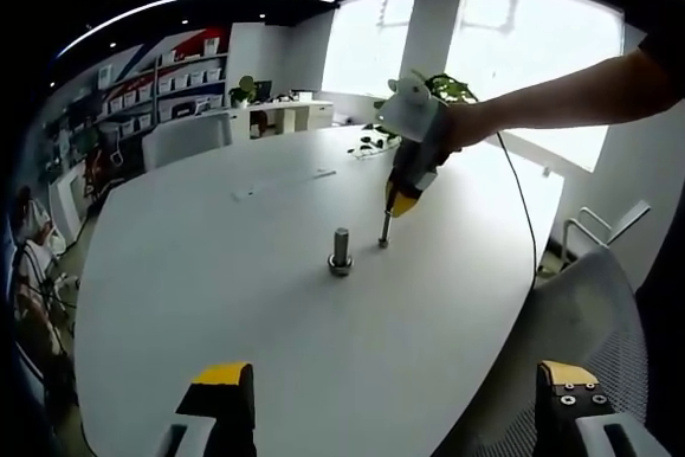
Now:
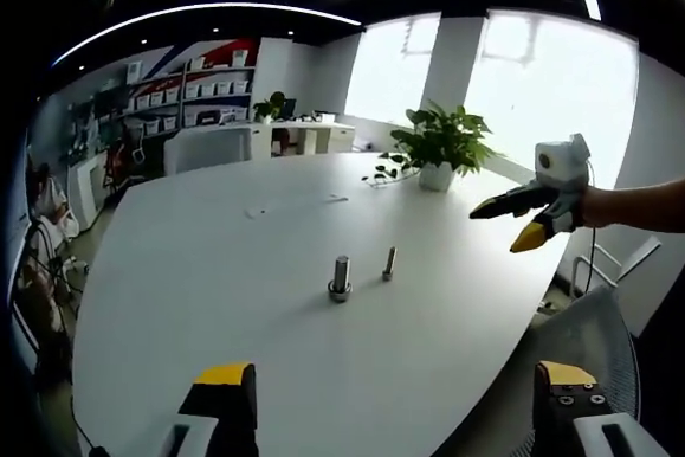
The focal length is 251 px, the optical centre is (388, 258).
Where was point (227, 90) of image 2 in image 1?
[201, 80]
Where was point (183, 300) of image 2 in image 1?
[178, 294]
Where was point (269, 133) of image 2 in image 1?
[246, 116]
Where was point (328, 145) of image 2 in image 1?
[307, 122]
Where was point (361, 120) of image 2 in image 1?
[339, 95]
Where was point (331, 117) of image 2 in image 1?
[309, 95]
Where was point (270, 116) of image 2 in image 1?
[246, 100]
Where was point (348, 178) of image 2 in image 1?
[333, 152]
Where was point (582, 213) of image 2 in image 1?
moved
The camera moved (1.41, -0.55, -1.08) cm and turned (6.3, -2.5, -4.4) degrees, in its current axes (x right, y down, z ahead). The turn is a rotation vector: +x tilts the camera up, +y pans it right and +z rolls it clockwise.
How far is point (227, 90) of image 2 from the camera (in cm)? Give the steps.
Same point in image 1: (201, 80)
Lens distortion: too large to triangulate
Depth by eye: about 338.8 cm
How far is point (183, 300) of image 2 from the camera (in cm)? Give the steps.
Same point in image 1: (178, 294)
Lens distortion: too large to triangulate
Depth by eye: about 27.8 cm
